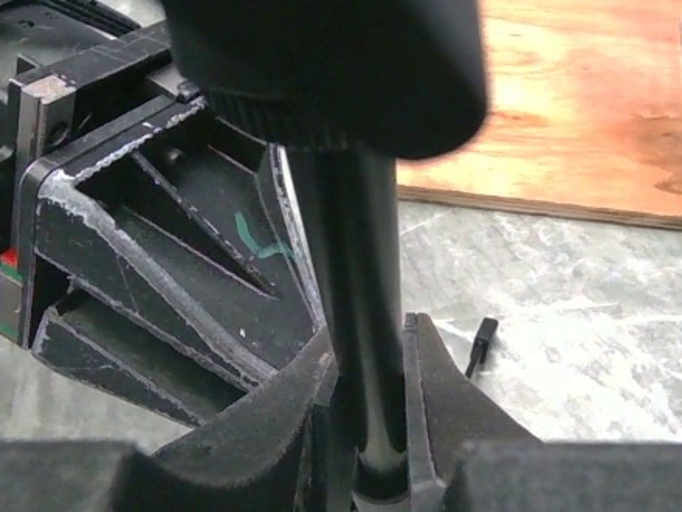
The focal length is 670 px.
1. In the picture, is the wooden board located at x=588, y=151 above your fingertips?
Yes.
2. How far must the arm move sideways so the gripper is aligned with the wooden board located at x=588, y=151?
Right: 4.3 inches.
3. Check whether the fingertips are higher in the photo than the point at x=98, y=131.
No.
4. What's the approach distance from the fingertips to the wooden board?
7.9 inches.
